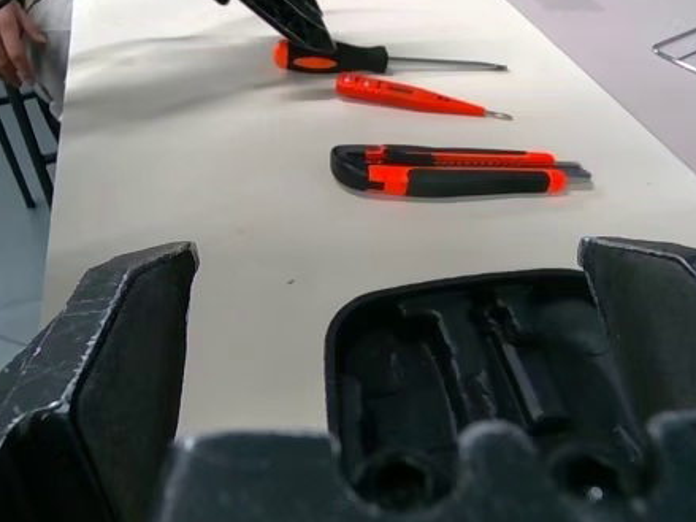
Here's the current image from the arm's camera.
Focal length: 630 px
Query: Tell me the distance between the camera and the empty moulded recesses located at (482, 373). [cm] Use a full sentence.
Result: The empty moulded recesses located at (482, 373) are at a depth of 26.2 cm.
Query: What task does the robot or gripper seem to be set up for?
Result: It seems to be picking up hand tools and placing them into a moulded tray.
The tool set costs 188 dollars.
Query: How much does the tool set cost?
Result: 188 dollars
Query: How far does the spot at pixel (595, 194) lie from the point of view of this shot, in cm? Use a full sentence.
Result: The picture puts the spot at pixel (595, 194) at a depth of 38.8 cm.
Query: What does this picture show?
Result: It shows a gripper's view of a pale table with a utility knife, two screwdriver-like tools and a black moulded tray.
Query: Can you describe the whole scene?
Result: A pale tabletop holds a red and black utility knife, a red tool with a metal tip and a black and orange screwdriver, with a black moulded tray nearer the camera. Dark gripper jaws frame the bottom of the view, and another black object reaches in at the top. Part of a person's hand is visible at the upper left.
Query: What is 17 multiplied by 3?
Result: 17 multiplied by 3 is 51.
